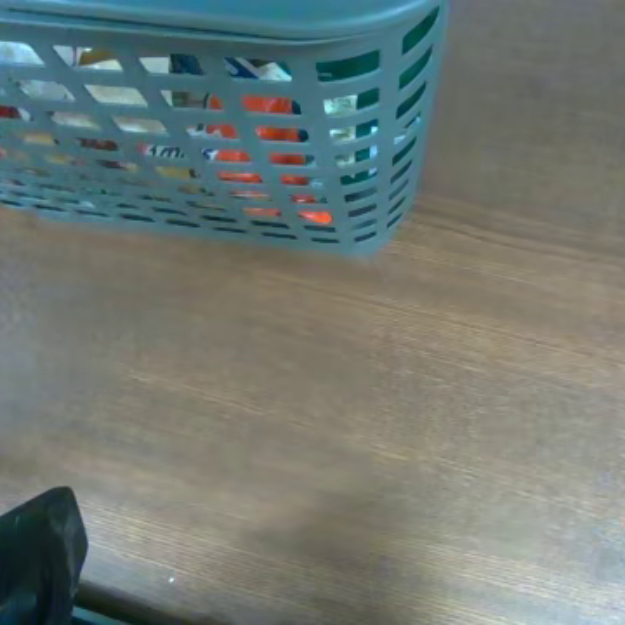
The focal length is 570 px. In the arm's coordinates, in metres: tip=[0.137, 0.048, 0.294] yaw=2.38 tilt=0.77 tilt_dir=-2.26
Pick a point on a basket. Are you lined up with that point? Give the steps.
Basket: at (193, 120)
Where the gripper would land if lowered straight down: (398, 512)
Error right in the image ≈ -0.090 m
Error up in the image ≈ 0.173 m
Image right, in the arm's axes = (cos(yaw), sin(yaw)) = (cos(2.38), sin(2.38)) = (-0.724, 0.690)
Image up, in the arm's axes = (-sin(yaw), cos(yaw)) = (-0.690, -0.724)
Move = error right × image right + error up × image up = -0.090 × (-0.724, 0.690) + 0.173 × (-0.690, -0.724) = (-0.054, -0.187) m
Target = tip + move = (0.137, 0.048) + (-0.054, -0.187) = (0.083, -0.139) m
Length of the move = √((-0.054)² + (-0.187)²) = 0.195 m
Lined up (within 0.02 m)? 0.195 ≥ 0.02, so no
